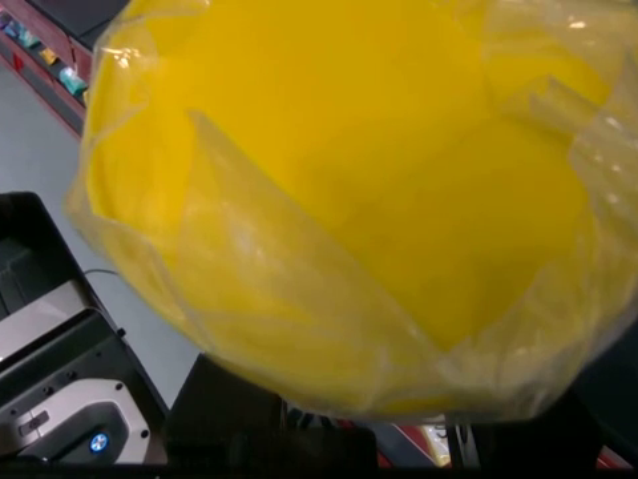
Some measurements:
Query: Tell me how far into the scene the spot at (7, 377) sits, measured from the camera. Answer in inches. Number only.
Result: 18.0
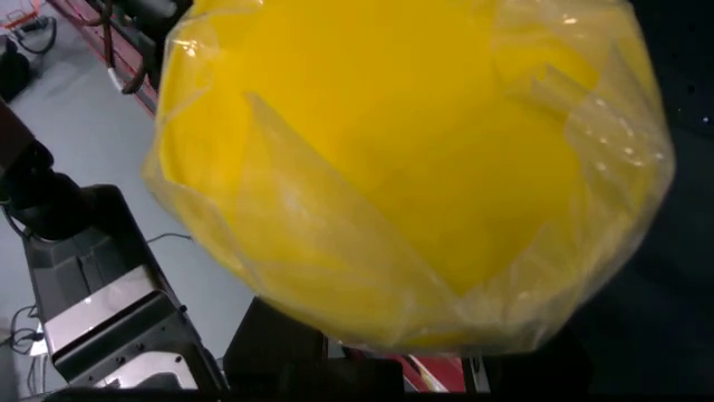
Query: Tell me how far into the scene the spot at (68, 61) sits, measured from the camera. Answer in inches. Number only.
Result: 91.6
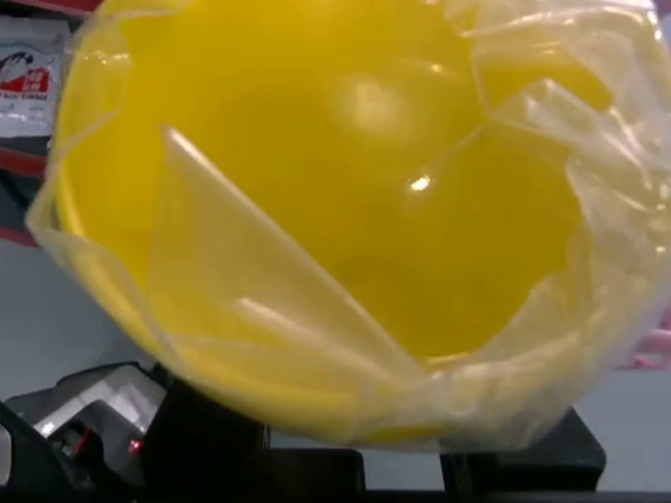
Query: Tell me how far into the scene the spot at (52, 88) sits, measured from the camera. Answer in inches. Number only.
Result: 29.9
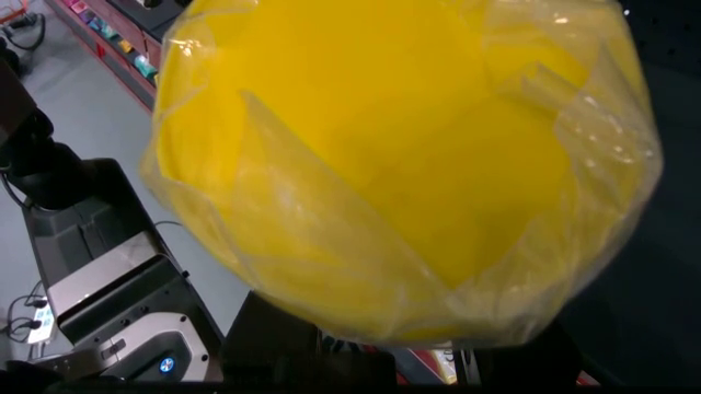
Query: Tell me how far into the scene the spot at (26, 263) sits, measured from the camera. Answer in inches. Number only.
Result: 59.9
